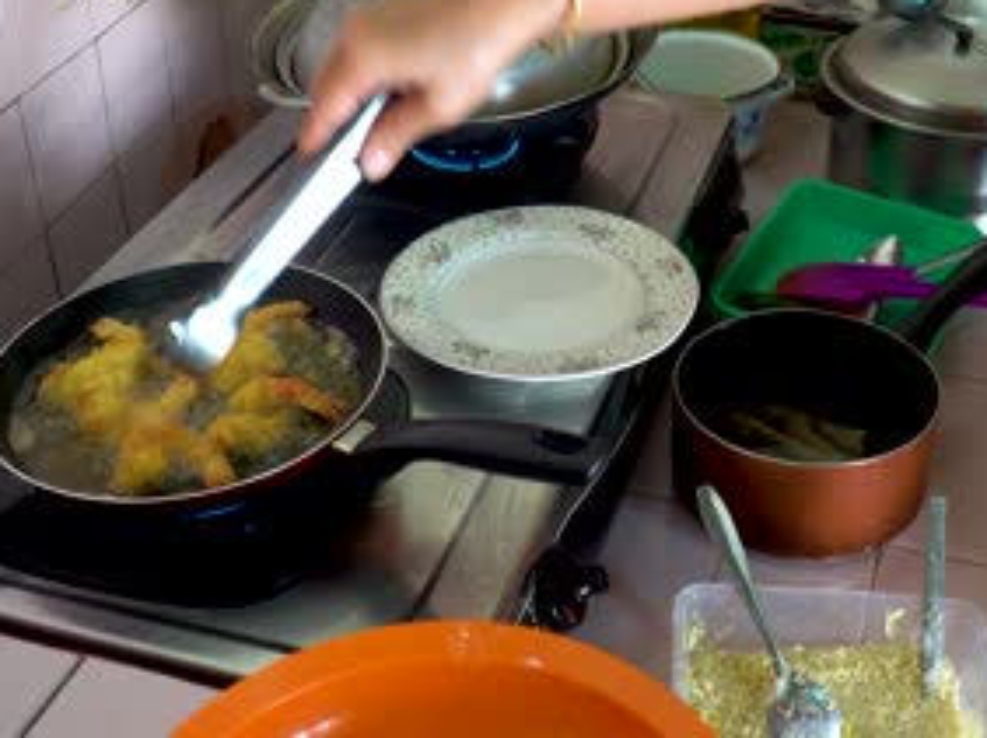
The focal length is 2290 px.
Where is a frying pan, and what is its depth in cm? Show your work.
Pixel: (330, 452)
Endpoints: (1, 355), (603, 452)
Size in the image = √((603 - 1)² + (452 - 355)²) = 610 px
Physical size ≈ 39.3 cm
Depth = focal length × physical size / size in the image = 2290 × 39.3 / 610 = 147.5 cm
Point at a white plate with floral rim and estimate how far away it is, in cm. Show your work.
Pixel: (540, 295)
Endpoints: (379, 295), (698, 292)
Size in the image = √((698 - 379)² + (295 - 292)²) = 319 px
Physical size ≈ 23.2 cm
Depth = focal length × physical size / size in the image = 2290 × 23.2 / 319 = 166.5 cm
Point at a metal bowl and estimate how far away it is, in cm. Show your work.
Pixel: (512, 89)
Endpoints: (260, 22), (631, 68)
Size in the image = √((631 - 260)² + (68 - 22)²) = 374 px
Physical size ≈ 29.4 cm
Depth = focal length × physical size / size in the image = 2290 × 29.4 / 374 = 180.0 cm
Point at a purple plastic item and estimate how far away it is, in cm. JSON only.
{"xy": [894, 285], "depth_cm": 175.9}
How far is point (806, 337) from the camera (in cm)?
168.6
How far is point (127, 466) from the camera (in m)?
1.44
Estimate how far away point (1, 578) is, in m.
1.47
